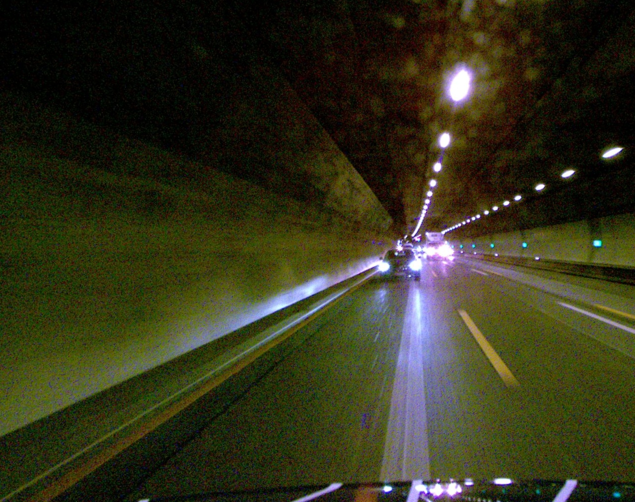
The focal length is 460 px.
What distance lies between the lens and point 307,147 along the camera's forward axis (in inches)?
494

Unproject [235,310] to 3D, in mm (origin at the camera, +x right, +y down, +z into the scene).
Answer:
(-1452, 1155, 9466)

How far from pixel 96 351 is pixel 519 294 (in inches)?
464

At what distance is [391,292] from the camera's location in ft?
54.0

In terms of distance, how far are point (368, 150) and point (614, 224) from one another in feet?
59.6

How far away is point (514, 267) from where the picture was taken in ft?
91.5

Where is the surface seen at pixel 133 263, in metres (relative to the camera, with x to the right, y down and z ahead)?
(-2.31, 0.17, 6.76)

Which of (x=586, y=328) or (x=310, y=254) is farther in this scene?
(x=310, y=254)

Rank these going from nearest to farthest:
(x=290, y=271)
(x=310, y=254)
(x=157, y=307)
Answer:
1. (x=157, y=307)
2. (x=290, y=271)
3. (x=310, y=254)

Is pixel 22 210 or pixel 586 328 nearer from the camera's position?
pixel 22 210

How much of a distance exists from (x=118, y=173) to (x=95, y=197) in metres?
0.49

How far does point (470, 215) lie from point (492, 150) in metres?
38.1

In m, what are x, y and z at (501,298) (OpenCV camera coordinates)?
(5.52, 1.43, 12.76)

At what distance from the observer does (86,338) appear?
224 inches

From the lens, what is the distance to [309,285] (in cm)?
1526

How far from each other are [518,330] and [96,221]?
690cm

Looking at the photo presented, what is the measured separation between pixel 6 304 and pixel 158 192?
2.79m

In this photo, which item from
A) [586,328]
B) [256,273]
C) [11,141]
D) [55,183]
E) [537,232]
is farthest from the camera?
[537,232]

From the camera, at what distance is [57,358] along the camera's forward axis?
5.24 meters

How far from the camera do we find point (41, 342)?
5131 mm

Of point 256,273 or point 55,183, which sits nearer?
point 55,183

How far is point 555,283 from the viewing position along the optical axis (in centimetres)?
1628

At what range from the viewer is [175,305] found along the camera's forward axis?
7523mm
